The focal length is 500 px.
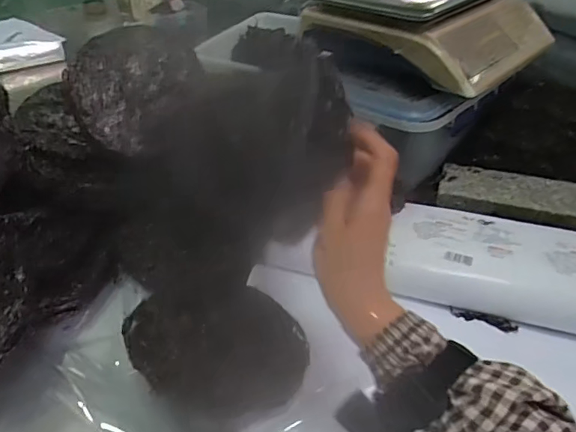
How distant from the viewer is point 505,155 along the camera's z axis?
2.882ft

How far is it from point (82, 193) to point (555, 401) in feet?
2.063

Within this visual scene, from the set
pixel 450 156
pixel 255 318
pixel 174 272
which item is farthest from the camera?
pixel 450 156

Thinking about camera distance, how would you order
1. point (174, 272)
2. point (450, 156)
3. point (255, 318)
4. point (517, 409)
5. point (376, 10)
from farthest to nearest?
point (450, 156) > point (376, 10) > point (174, 272) > point (255, 318) > point (517, 409)

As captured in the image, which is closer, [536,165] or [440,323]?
[440,323]

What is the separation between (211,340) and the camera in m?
0.565

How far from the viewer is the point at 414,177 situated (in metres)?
0.857

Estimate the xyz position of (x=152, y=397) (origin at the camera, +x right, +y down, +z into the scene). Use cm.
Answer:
(-13.4, 17.9, 48.2)

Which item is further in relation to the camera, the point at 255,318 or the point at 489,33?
the point at 489,33

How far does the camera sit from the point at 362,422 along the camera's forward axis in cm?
38.2

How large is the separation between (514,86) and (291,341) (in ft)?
2.276

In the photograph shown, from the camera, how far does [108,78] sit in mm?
746

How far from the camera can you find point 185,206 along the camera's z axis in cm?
72.9

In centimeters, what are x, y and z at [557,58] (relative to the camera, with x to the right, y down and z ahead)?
(54.1, -31.6, 106.6)

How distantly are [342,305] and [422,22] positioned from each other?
0.553 meters

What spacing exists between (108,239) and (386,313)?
18.49 inches

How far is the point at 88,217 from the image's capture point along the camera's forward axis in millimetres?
713

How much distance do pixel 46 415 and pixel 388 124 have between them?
1.973ft

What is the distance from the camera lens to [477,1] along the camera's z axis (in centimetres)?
89.2

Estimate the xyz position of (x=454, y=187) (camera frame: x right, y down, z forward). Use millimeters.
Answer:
(273, -46, 852)

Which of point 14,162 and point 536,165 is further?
point 536,165

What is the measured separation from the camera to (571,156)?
35.07 inches

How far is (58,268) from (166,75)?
1.138 feet
